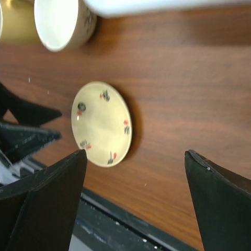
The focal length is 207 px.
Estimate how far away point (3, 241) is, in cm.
6.2
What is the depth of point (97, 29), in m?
0.354
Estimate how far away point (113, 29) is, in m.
0.334
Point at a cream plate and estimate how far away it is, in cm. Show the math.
Position in the image: (102, 123)
Opposite edges: (101, 81), (101, 167)
Span in pixels = 167 - 81 = 86 px
True span ≈ 15.4 cm
Distance from the camera = focal length · true span / span in pixels = 207 · 15.4 / 86 = 37.1 cm
